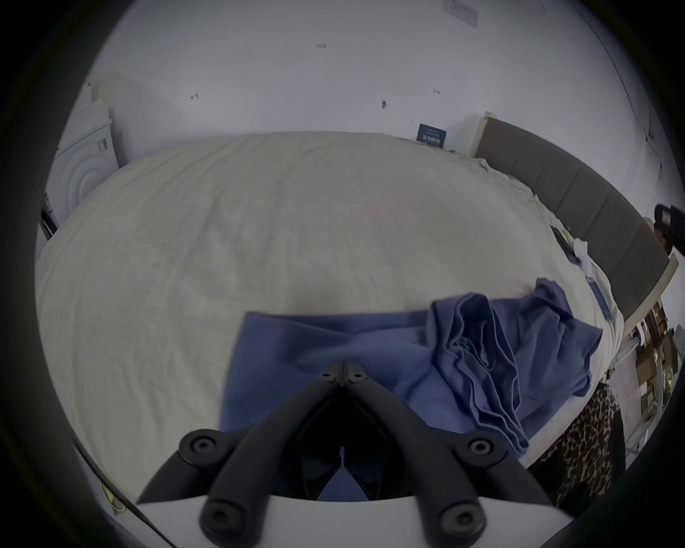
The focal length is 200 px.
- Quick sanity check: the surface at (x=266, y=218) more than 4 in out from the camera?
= yes
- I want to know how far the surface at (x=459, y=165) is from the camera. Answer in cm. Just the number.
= 63.4
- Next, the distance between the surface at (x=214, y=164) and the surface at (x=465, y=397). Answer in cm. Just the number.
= 62.6
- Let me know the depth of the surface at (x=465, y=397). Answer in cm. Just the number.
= 12.6
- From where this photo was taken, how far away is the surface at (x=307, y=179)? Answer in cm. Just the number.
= 34.7
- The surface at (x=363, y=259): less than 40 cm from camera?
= yes
